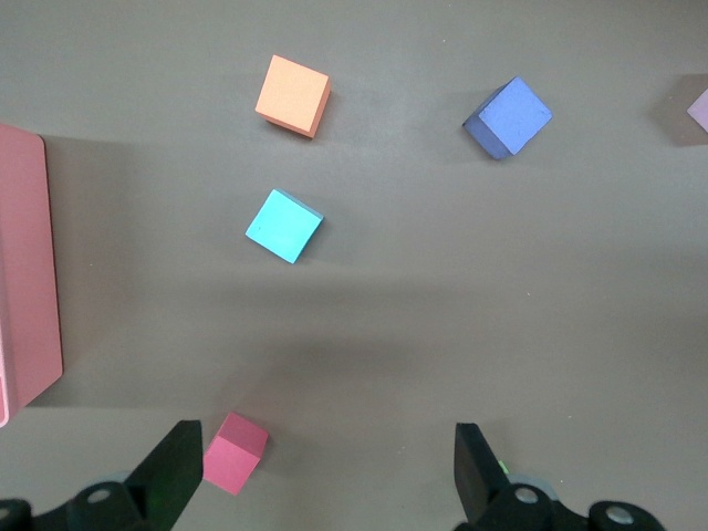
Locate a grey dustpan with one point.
No grey dustpan in this image
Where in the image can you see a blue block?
[283, 226]
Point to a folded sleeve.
Can't see any folded sleeve
